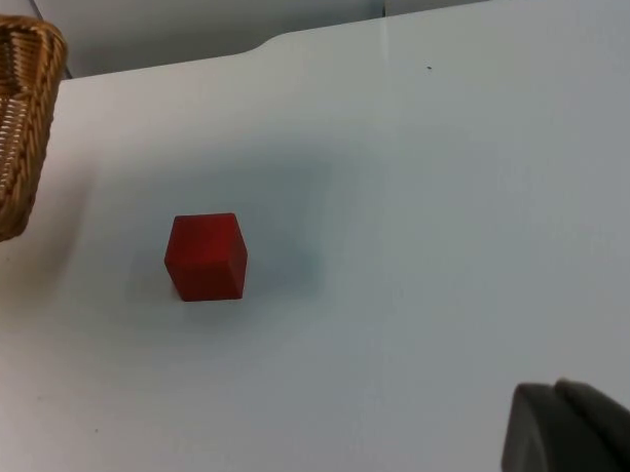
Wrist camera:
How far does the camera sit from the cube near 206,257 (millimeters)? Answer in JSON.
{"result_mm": 463}
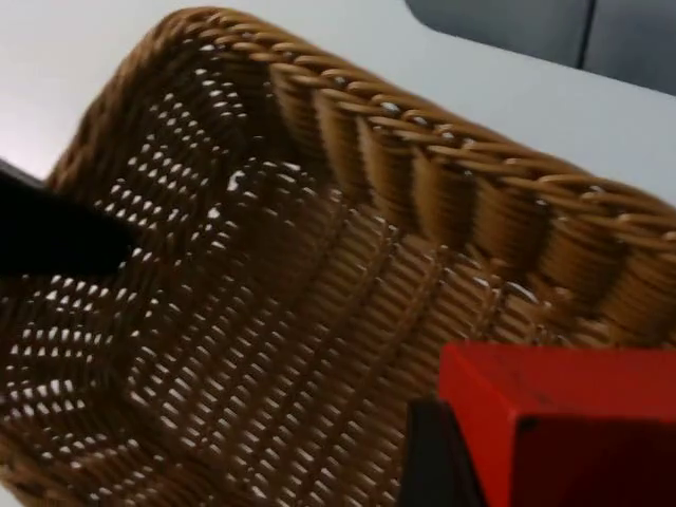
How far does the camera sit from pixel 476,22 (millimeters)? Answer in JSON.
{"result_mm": 513}
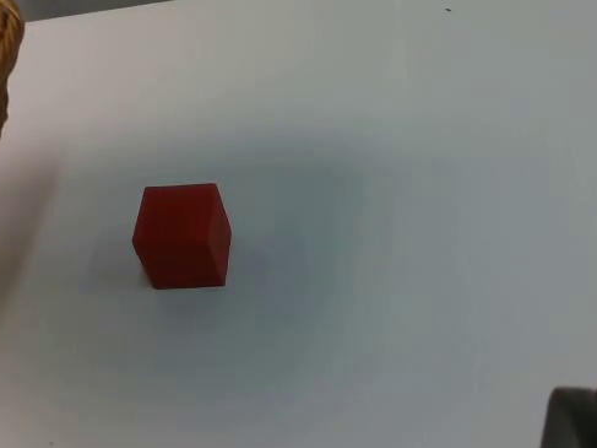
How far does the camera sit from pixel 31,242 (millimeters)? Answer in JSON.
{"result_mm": 556}
